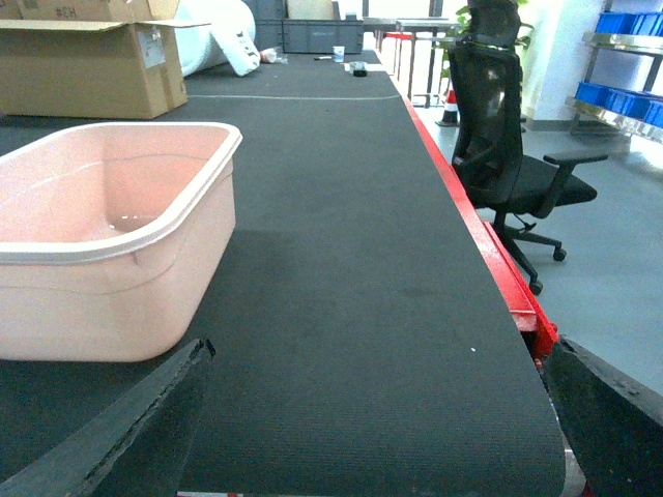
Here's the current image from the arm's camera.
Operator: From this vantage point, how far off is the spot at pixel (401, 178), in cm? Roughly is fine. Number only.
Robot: 82
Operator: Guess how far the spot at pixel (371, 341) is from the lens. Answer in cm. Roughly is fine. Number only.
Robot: 42
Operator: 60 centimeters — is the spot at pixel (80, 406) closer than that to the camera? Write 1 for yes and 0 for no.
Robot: 1
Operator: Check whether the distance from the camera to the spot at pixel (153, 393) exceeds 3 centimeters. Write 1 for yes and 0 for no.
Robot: 1
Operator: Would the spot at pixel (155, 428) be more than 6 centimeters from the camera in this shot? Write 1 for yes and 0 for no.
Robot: 1
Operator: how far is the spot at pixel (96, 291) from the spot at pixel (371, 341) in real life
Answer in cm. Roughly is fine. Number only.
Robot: 25
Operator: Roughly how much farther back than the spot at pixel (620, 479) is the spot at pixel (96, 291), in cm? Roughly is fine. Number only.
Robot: 23
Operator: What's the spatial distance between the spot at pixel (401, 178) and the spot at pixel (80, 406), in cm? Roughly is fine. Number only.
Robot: 65
